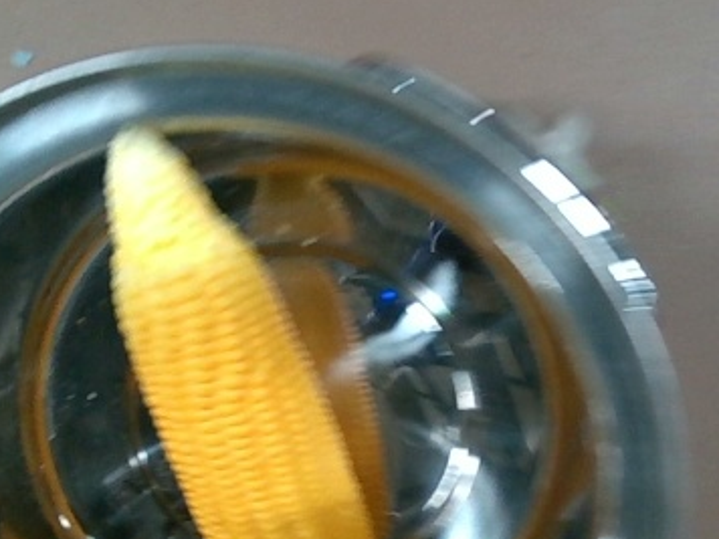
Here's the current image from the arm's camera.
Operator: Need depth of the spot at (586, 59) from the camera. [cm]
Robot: 31.0 cm
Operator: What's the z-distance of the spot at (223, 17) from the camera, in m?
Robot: 0.331 m
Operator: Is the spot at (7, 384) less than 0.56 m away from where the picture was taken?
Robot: Yes
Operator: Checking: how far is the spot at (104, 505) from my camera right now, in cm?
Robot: 28.2 cm
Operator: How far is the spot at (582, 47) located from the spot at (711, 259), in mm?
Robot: 102 mm
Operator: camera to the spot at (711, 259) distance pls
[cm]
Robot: 30.9 cm
